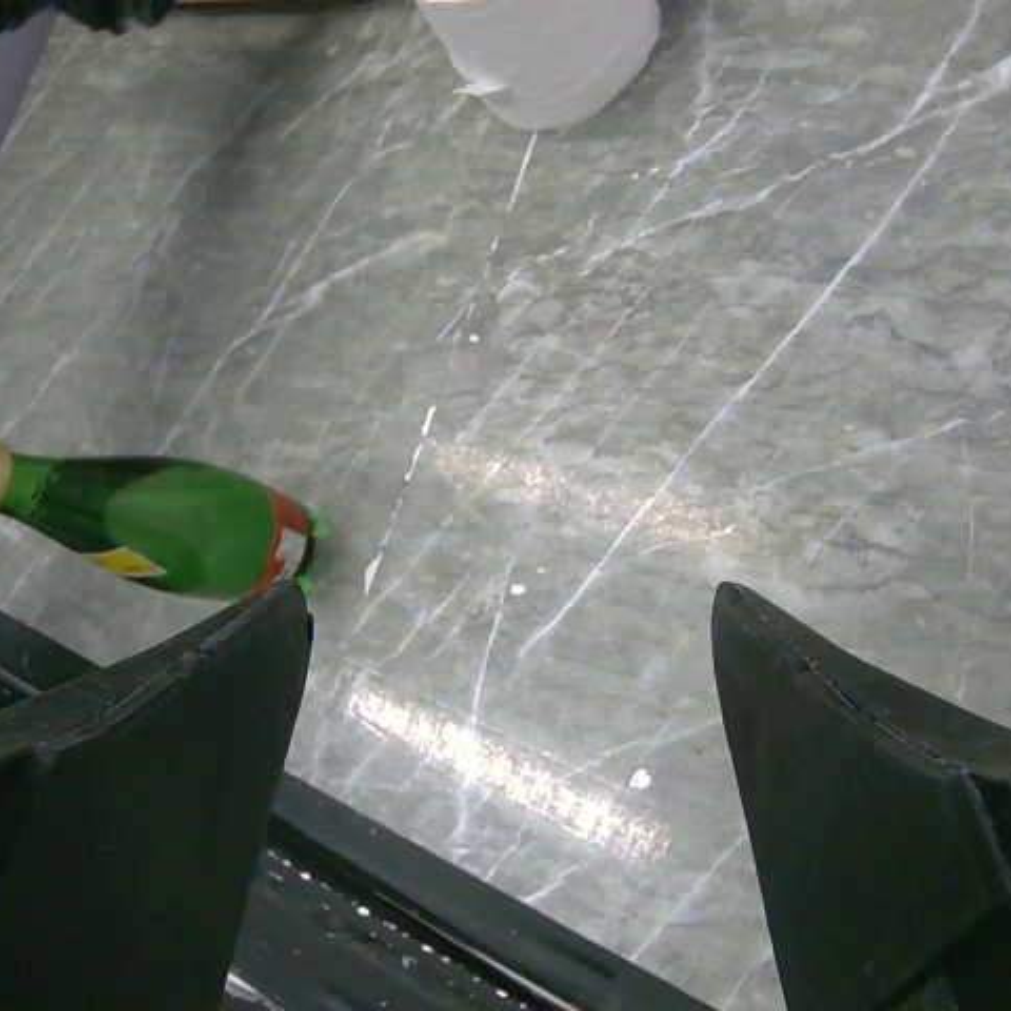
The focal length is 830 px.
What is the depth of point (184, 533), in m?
0.38
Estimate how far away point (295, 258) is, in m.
0.52
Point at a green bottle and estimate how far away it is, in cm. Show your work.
Pixel: (171, 525)
Edges: (113, 572), (135, 458)
Apparent size = √((135 − 113)² + (572 − 458)²) = 116 px
Real size ≈ 5.2 cm
Depth = focal length × real size ÷ apparent size = 830 × 5.2 ÷ 116 = 37.2 cm
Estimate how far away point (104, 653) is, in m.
0.51
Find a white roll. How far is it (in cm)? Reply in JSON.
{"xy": [546, 62], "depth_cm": 41.9}
